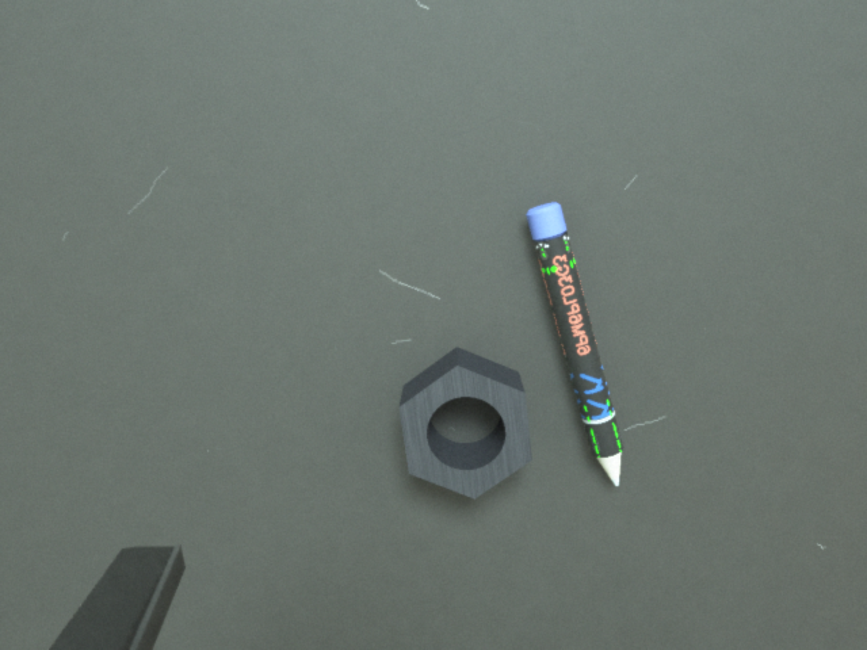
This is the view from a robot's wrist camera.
Side of the pen with respect to the end effector: left or right? -> right
how far the nut from gripper fingers
[centimetres] Digits only. -> 13.3
Could you work out the full three-part move from my fingertips to the spot at pixel (x=314, y=163)? [centimetres] Digits only. Count right and up and forward as positive. -> [-5.1, 1.6, 14.6]
Does the TCP fall short of the pen after 8 centimetres along its heading? Return a boolean. -> true
If the jaws kept going straight ahead, would they pass within 3.4 centimetres of the spot at pixel (x=243, y=218)? Return a boolean. -> false
